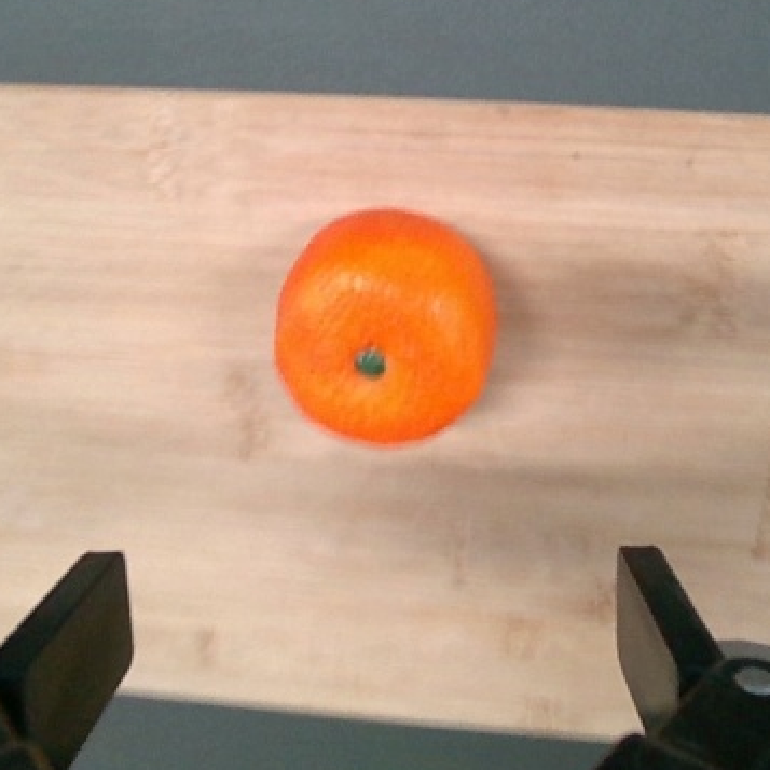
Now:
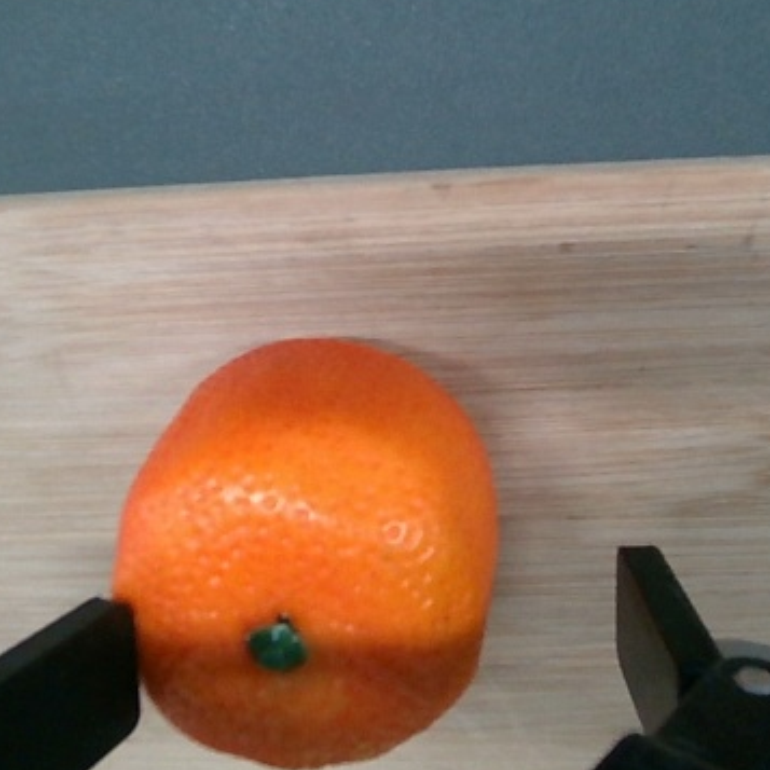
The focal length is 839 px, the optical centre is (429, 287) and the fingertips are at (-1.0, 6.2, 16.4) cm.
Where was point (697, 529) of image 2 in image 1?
[639, 348]
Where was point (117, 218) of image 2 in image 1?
[297, 111]
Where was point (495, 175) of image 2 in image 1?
[537, 107]
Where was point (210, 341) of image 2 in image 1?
[344, 195]
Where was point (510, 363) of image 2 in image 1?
[532, 226]
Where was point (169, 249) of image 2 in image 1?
[327, 133]
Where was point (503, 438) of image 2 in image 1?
[522, 275]
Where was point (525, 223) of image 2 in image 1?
[552, 138]
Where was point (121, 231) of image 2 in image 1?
[298, 119]
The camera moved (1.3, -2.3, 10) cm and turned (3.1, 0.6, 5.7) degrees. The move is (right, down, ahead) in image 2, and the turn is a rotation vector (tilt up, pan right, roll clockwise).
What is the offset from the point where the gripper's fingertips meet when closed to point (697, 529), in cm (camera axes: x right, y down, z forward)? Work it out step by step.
Same point in image 1: (639, 348)
Lens distortion: small
With the camera's turn undone = (639, 348) rotated by (-3.1, -0.6, -5.7) degrees = (638, 373)
Disparity in y = 373 - 529 = -156 px
Pixels from centre = 373 - 287 = 86 px
Depth = (focal length * move down - pixels from centre * move ahead) / disparity = (839 * (-2.3) - 86 * 10) / (-156) = (-1929.7 - 860) / (-156) = -2789.7 / (-156) = 17.9 cm
Right of the camera = (x - centre x) * depth / focal length = (697 - 429) * 17.9 / 839 = 5.7 cm
Down from the camera = (y - centre y) * depth / focal length = (529 - 287) * 17.9 / 839 = 5.2 cm
Offset = (right, down, depth) - fingertips = (5.7, 5.2, 17.9) - (-1.0, 6.2, 16.4) = (6.7, -1.0, 1.5) cm
Between the fingers? no
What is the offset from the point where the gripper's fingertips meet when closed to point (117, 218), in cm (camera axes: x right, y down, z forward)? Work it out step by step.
Same point in image 1: (297, 111)
Lens distortion: small
With the camera's turn undone = (297, 111) rotated by (-3.1, -0.6, -5.7) degrees = (275, 172)
Disparity in x = 275 - 117 = 158 px
Pixels from centre = 275 - 429 = -154 px
Depth = (focal length * move right - pixels from centre * move ahead) / disparity = (839 * 1.3 - (-154) * 10) / 158 = (1090.7 - (-1540)) / 158 = 2630.7 / 158 = 16.6 cm
Right of the camera = (x - centre x) * depth / focal length = (117 - 429) * 16.6 / 839 = -6.2 cm
Down from the camera = (y - centre y) * depth / focal length = (218 - 287) * 16.6 / 839 = -1.4 cm
Offset = (right, down, depth) - fingertips = (-6.2, -1.4, 16.6) - (-1.0, 6.2, 16.4) = (-5.2, -7.6, 0.2) cm
Between the fingers? no
